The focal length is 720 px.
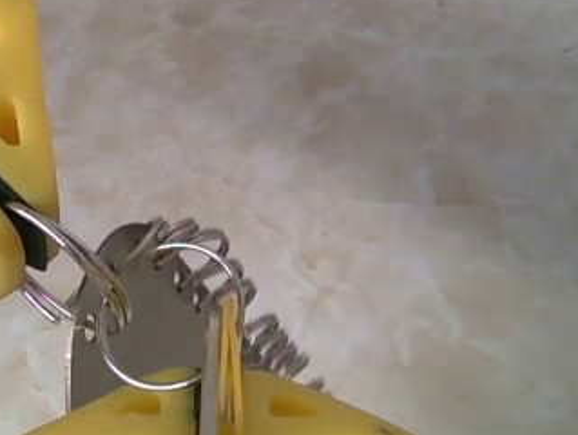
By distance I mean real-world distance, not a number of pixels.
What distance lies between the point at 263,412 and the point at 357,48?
1.362 ft

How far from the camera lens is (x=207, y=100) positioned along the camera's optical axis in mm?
473

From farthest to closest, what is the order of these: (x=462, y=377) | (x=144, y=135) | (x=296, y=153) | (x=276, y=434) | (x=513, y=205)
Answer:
1. (x=144, y=135)
2. (x=296, y=153)
3. (x=513, y=205)
4. (x=462, y=377)
5. (x=276, y=434)

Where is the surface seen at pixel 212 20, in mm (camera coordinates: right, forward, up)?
(-57, 523, 148)

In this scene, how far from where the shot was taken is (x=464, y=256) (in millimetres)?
367

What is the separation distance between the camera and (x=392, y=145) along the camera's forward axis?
16.44 inches

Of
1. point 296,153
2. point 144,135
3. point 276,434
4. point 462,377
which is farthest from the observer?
point 144,135

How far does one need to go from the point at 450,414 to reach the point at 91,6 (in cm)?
42.8

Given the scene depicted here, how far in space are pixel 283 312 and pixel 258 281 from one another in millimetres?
24

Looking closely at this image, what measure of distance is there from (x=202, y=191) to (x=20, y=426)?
0.531 feet

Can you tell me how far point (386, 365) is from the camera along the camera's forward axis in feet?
1.120

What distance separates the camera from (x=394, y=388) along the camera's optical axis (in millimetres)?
334

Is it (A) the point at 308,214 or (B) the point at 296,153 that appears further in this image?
(B) the point at 296,153

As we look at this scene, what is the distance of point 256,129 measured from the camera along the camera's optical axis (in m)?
0.447

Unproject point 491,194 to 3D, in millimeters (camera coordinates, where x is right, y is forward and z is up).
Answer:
(105, 384, 13)

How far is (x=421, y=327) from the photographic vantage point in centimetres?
34.9

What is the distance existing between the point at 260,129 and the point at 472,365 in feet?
0.629

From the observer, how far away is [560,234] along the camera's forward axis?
36.3cm

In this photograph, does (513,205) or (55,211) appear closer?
(55,211)

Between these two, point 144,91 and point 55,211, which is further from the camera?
point 144,91

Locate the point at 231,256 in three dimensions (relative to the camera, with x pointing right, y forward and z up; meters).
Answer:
(-0.032, 0.394, -0.021)

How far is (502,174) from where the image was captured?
391mm

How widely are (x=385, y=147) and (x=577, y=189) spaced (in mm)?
103
